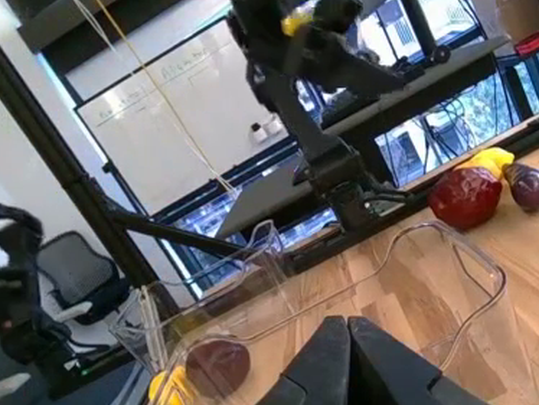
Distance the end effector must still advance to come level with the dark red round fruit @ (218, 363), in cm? 35.2 cm
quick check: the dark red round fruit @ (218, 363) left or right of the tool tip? left
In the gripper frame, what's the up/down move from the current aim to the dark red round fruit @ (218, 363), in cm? down by 23.8 cm
